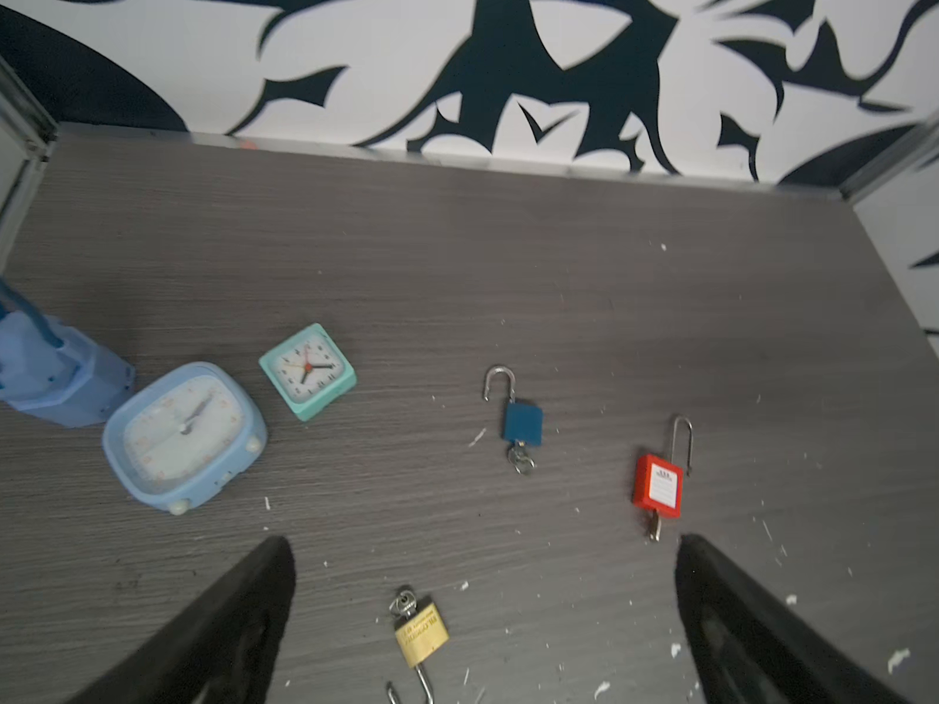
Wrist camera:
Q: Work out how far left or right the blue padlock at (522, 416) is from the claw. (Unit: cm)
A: right: 4.5
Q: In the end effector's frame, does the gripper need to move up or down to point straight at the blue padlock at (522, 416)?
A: down
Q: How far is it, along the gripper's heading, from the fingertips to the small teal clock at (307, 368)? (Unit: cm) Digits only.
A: 24.1
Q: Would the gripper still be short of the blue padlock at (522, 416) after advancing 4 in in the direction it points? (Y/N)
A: Y
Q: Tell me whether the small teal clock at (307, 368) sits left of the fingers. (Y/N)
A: Y
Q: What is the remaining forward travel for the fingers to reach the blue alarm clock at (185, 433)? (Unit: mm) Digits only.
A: 178
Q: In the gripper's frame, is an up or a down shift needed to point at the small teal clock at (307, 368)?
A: down
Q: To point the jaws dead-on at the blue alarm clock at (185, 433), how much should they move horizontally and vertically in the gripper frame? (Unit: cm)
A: left: 22.2, down: 10.8
